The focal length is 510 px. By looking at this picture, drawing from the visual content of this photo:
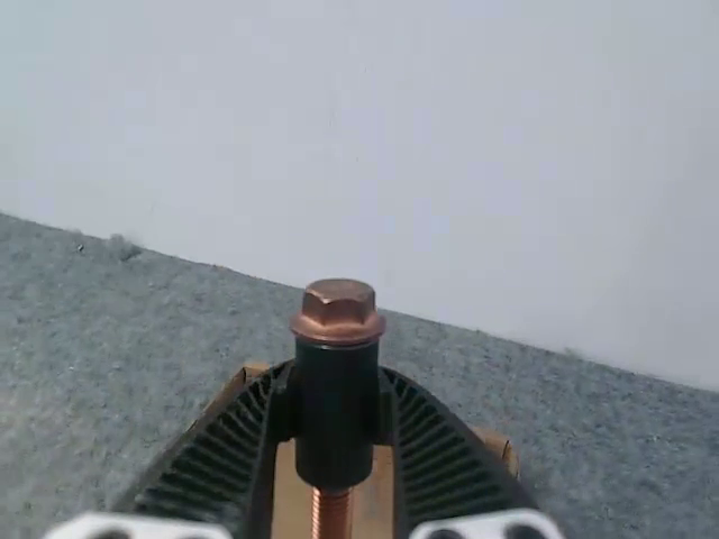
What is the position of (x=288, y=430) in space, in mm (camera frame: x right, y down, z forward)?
(-19, 36, 114)

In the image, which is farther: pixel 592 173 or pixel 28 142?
pixel 28 142

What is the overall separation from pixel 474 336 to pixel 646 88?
0.195 m

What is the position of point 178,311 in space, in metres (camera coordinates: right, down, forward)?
(-0.151, 0.032, 0.395)

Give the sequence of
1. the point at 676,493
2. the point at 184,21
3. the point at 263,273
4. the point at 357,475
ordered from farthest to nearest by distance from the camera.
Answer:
the point at 263,273 > the point at 184,21 > the point at 676,493 > the point at 357,475

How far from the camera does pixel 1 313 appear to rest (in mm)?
394

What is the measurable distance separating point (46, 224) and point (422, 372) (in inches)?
16.12

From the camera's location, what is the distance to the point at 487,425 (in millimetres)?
310

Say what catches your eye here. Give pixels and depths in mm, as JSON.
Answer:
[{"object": "copper bolt", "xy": [338, 310], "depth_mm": 107}]

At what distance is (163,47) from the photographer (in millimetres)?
362

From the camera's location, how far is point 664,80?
0.271 metres

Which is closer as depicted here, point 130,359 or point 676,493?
point 676,493

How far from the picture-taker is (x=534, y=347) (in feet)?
1.211

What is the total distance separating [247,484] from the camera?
3.29 inches

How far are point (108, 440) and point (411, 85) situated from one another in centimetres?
27.9

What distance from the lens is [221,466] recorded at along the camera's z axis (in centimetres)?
8.6

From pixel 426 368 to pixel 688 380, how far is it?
0.179 metres

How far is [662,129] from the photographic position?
0.282 metres
